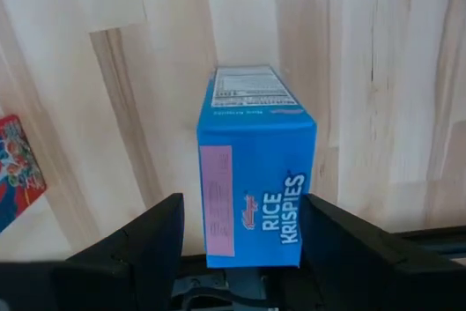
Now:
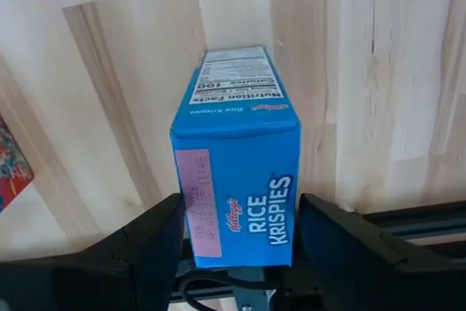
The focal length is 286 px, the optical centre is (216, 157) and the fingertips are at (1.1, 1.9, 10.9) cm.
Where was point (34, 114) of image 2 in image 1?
[54, 127]
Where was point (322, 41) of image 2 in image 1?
[325, 69]
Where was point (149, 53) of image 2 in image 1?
[164, 72]
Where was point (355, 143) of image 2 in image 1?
[356, 165]
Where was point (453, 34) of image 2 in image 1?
[445, 66]
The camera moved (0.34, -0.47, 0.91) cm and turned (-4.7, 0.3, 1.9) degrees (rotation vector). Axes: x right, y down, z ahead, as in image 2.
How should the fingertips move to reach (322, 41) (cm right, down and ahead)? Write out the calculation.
Match in image 1: (325, 69)
Lens distortion: small
With the camera's turn undone = (325, 69) rotated by (4.7, -0.3, -1.9) degrees = (323, 39)
Disparity in y = 39 - 41 = -2 px, too small to triangulate
Estimated depth ≈ 16.4 cm
Right of the camera = (x - centre x) × depth / focal length = (322 - 216) × 16.4 / 286 = 6.1 cm
Down from the camera = (y - centre y) × depth / focal length = (41 - 157) × 16.4 / 286 = -6.7 cm
From the fingertips = (right, down, depth) - fingertips = (6.1, -6.7, 16.4) - (1.1, 1.9, 10.9) = (5.0, -8.6, 5.5) cm
Between the fingers? no
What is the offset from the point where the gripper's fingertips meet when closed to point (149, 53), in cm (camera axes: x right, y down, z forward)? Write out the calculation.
Match in image 1: (164, 72)
Lens distortion: small
With the camera's turn undone = (164, 72) rotated by (4.7, -0.3, -1.9) degrees = (158, 48)
Disparity in x = 158 - 149 = 9 px, too small to triangulate
Estimated depth ≈ 16.4 cm
Right of the camera = (x - centre x) × depth / focal length = (149 - 216) × 16.4 / 286 = -3.8 cm
Down from the camera = (y - centre y) × depth / focal length = (53 - 157) × 16.4 / 286 = -6.0 cm
From the fingertips = (right, down, depth) - fingertips = (-3.8, -6.0, 16.4) - (1.1, 1.9, 10.9) = (-4.9, -7.9, 5.5) cm
Between the fingers? no
